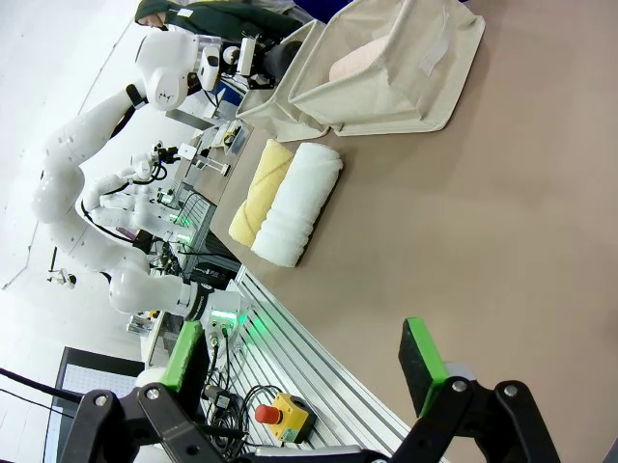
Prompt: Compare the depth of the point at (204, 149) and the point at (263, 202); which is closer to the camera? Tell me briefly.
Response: The point at (263, 202).

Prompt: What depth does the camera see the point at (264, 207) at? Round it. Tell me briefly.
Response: Maybe 0.7 meters.

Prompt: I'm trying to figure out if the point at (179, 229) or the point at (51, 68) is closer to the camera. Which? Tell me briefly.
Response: The point at (179, 229) is closest.

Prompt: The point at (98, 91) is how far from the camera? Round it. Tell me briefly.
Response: 4.2 meters or so.

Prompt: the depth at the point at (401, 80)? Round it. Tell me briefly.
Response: I'd estimate 0.4 meters.

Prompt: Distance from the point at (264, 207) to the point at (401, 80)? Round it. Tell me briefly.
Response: Just about 0.4 meters.

